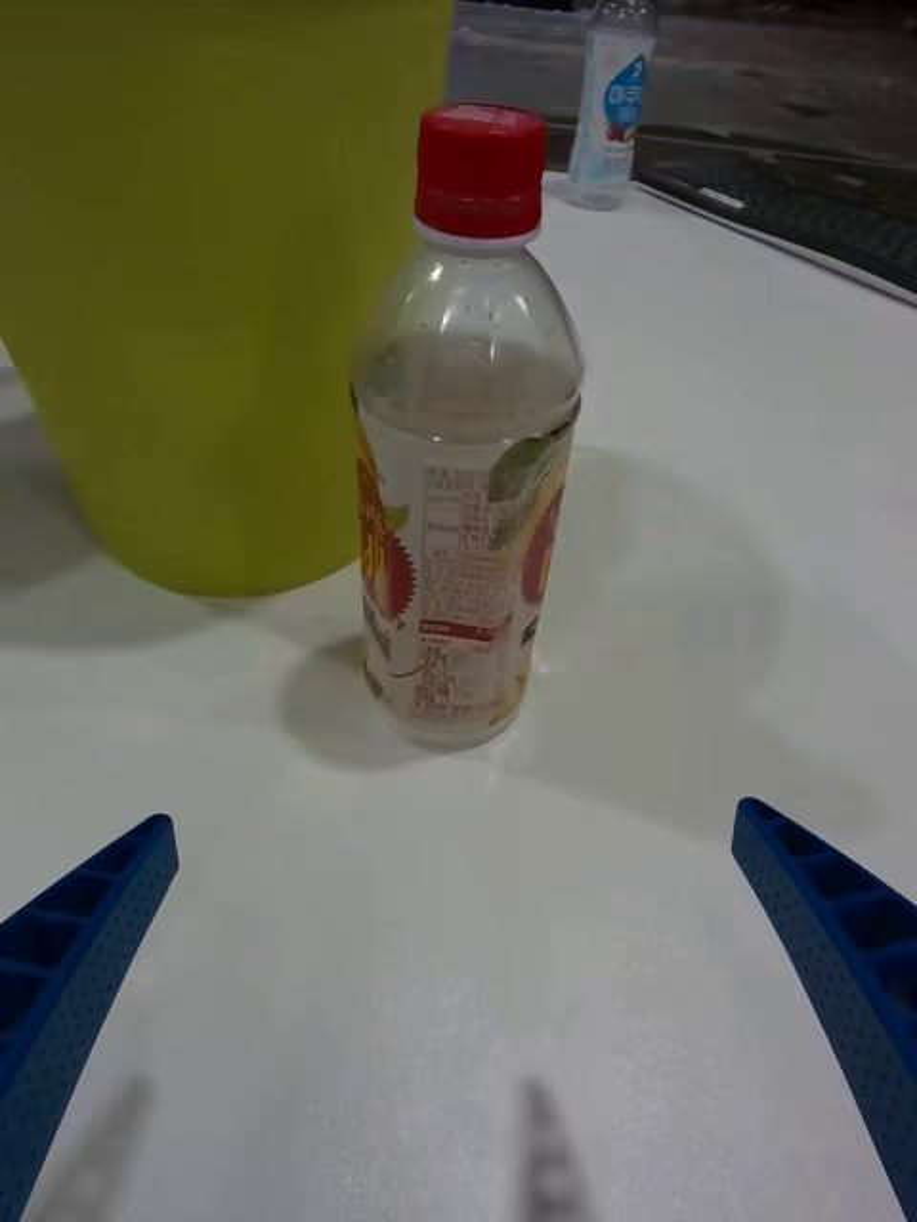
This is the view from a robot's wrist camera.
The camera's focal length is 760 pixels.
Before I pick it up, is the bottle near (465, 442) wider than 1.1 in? yep
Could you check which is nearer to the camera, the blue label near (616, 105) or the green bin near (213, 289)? the green bin
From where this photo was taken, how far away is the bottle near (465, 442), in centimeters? 20.2 cm
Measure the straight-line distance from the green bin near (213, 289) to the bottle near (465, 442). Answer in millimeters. 111 mm
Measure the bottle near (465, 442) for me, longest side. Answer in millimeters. 202 mm
